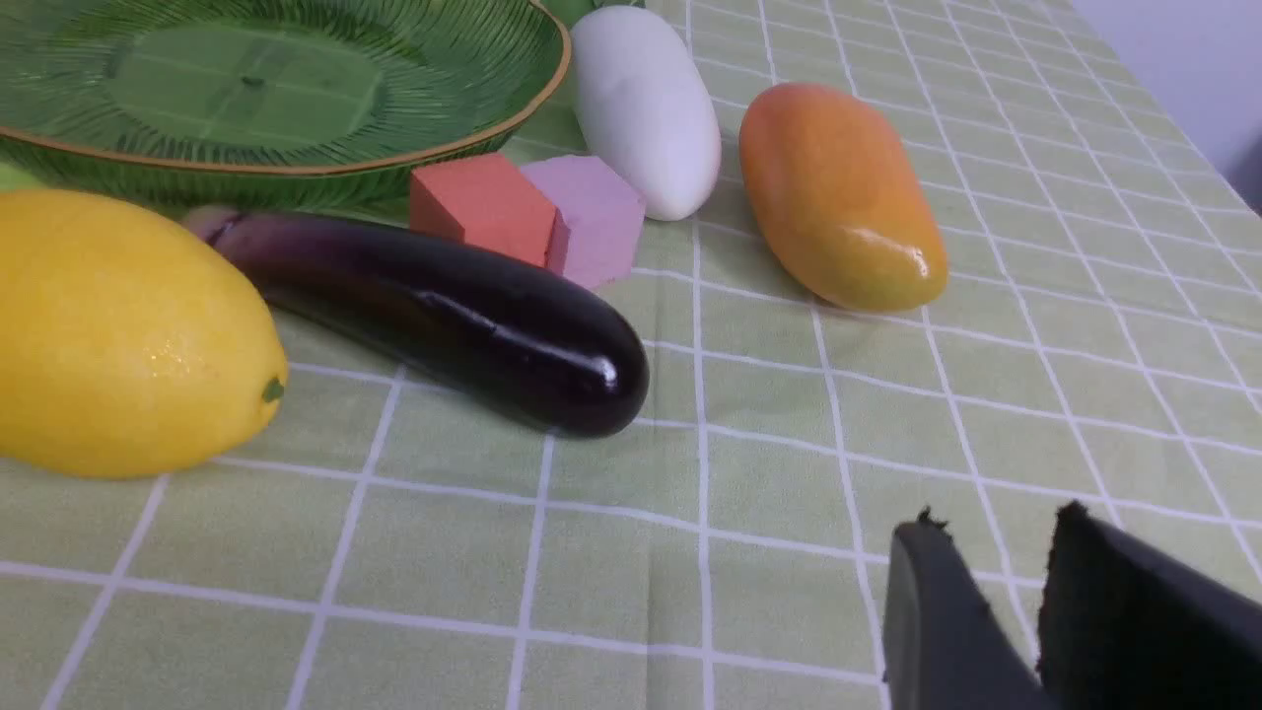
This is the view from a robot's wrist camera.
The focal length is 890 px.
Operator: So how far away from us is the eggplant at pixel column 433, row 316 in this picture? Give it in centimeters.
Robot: 25.3 cm
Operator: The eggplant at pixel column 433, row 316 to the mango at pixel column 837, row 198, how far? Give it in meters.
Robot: 0.153 m
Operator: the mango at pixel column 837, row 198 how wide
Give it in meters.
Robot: 0.062 m
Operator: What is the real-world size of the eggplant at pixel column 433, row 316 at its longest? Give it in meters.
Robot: 0.129 m
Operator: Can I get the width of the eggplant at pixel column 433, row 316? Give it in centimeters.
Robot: 3.8 cm
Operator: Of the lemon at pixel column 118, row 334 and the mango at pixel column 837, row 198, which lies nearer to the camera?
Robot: the lemon
